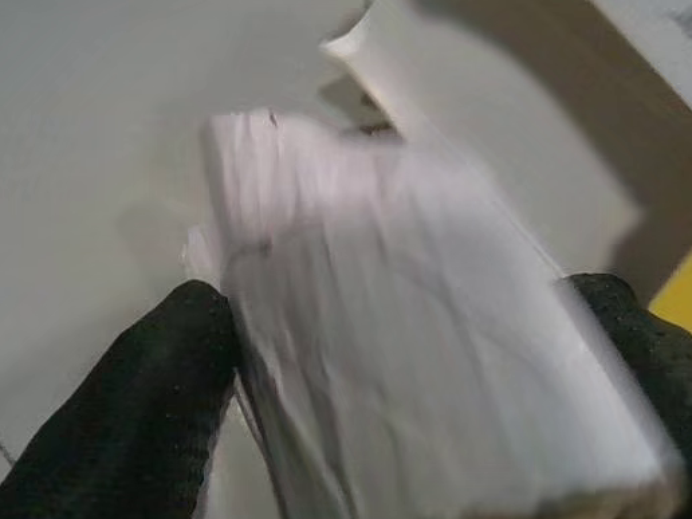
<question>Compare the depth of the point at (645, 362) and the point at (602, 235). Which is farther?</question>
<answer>point at (602, 235)</answer>
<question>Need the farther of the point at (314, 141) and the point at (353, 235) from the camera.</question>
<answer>point at (314, 141)</answer>
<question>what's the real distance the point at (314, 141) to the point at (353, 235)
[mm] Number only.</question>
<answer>39</answer>
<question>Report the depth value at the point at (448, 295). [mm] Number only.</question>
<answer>68</answer>
